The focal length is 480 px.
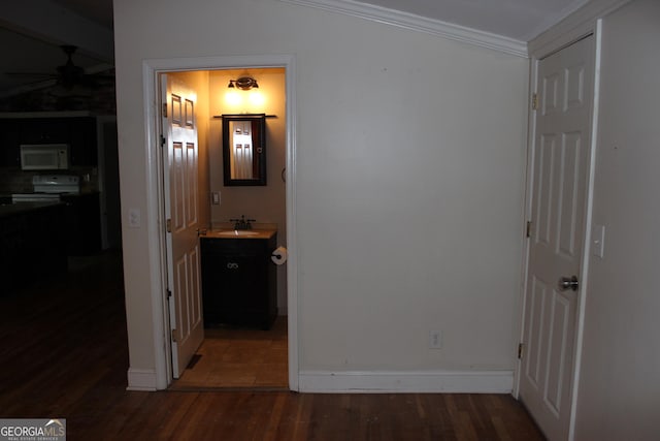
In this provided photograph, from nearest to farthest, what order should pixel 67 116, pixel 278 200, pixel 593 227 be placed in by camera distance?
pixel 593 227 → pixel 278 200 → pixel 67 116

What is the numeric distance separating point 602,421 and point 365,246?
1527 millimetres

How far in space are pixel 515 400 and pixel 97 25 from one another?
5293mm

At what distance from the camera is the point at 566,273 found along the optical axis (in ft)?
7.66

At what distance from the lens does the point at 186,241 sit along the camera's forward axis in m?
3.50

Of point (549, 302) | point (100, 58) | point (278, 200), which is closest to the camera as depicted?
point (549, 302)

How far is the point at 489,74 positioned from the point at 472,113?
0.79ft

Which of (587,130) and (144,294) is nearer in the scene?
(587,130)

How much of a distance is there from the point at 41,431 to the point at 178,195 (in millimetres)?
1618

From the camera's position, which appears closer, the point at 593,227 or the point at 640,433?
the point at 640,433

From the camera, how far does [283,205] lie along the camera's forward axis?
4484 millimetres

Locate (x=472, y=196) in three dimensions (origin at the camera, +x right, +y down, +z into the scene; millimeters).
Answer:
(881, -146, 2941)

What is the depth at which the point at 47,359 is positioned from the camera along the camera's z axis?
3652 mm

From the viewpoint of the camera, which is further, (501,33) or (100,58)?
(100,58)

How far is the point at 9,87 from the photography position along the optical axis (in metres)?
7.91

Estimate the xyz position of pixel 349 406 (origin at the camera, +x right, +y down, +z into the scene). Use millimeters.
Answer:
(117, 1139, 2926)

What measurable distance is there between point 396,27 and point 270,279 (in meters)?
2.41

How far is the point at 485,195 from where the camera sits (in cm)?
294

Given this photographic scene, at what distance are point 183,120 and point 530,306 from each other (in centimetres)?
260

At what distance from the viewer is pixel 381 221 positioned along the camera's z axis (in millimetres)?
2984

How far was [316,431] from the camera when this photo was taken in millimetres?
2670

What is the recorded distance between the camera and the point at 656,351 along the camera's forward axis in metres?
1.63

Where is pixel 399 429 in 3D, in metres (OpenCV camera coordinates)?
(0.39, 1.17, 2.68)
